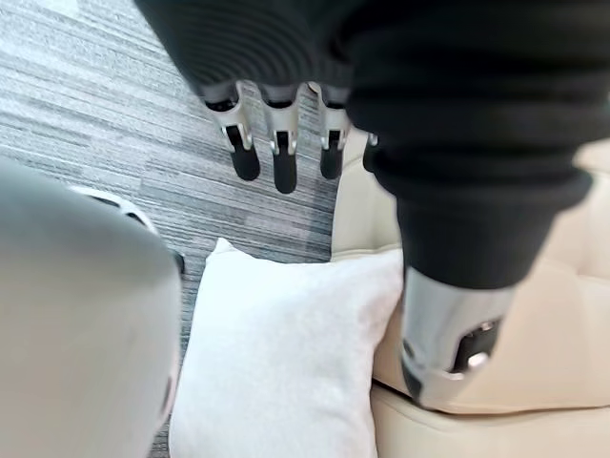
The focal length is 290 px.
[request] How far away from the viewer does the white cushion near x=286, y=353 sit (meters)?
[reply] 0.341 meters.
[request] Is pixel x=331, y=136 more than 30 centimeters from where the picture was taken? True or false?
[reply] False.
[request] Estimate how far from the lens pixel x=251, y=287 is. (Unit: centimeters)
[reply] 42.0 centimeters.
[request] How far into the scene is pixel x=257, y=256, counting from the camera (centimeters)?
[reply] 61.2 centimeters.
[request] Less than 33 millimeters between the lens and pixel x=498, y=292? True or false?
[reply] False.
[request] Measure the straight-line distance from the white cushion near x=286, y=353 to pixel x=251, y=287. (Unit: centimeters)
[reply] 11.8 centimeters.
